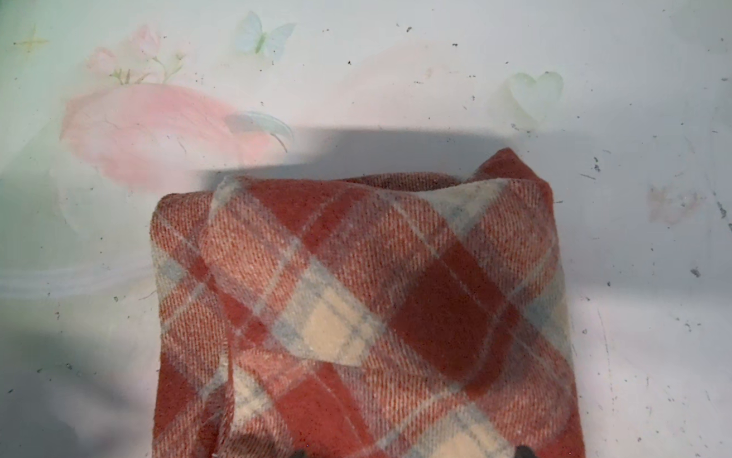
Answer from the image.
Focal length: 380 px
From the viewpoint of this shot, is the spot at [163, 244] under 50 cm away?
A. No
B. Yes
B
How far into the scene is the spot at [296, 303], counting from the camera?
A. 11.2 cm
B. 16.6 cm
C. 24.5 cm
B
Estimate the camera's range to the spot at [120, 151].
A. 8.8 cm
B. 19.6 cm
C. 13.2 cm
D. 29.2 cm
D
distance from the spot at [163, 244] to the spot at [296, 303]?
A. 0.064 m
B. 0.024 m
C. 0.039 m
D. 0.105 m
D
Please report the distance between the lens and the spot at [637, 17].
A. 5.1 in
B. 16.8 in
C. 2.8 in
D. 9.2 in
D
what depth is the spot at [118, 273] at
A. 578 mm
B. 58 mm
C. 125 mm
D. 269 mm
D
